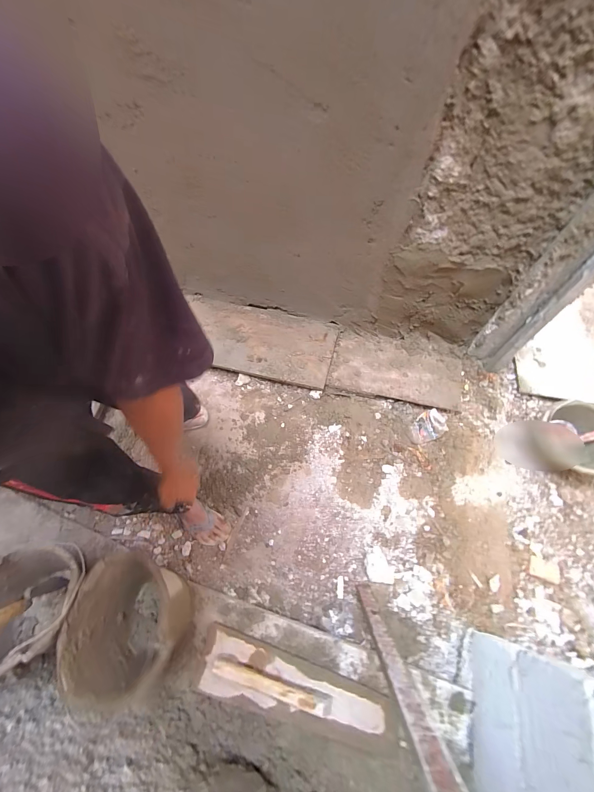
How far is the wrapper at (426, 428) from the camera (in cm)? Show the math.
Edge pixels: (410, 431), (446, 420)
Physical span ~ 14.5 cm
Span in pixels = sqrt((446 - 410)**2 + (431 - 420)**2) = 38 px
Focal length ~ 300 px
Distance = focal length * physical span / span in pixels = 300 * 14.5 / 38 = 114.5 cm
